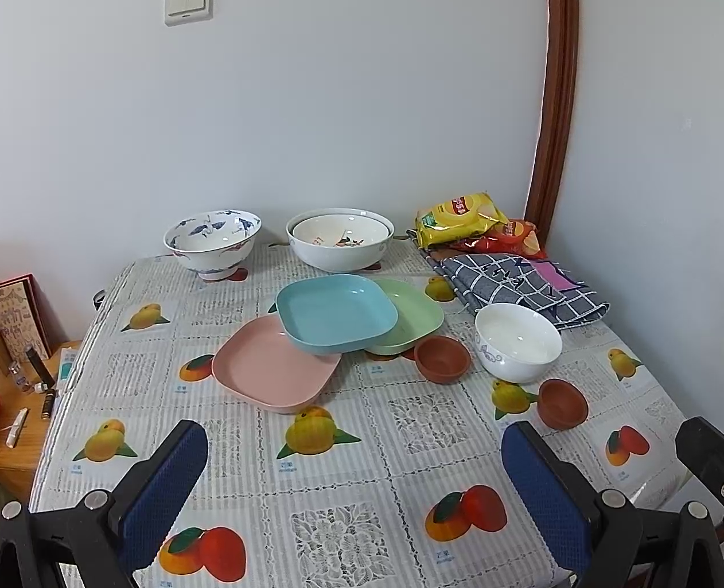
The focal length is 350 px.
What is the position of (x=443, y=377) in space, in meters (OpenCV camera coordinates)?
(0.097, 0.098, 0.400)

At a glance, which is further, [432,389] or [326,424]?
[432,389]

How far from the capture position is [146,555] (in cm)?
5.6

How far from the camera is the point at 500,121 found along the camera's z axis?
71.8 centimetres

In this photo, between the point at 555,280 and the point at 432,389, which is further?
the point at 555,280

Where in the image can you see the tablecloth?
(345, 475)

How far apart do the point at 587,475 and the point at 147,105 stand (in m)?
0.91

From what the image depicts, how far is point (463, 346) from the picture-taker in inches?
17.15

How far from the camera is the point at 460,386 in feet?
1.38

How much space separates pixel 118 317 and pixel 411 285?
48.7cm

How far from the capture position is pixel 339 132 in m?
0.66

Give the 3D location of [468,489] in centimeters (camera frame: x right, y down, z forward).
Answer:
(10.6, 19.0, 29.8)

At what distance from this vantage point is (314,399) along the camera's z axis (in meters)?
0.36

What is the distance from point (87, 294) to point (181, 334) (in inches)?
17.30

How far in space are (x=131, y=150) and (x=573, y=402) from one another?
856mm

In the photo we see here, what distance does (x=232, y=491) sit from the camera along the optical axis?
0.921 feet

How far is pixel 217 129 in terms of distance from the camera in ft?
1.94

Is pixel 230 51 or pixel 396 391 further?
pixel 230 51
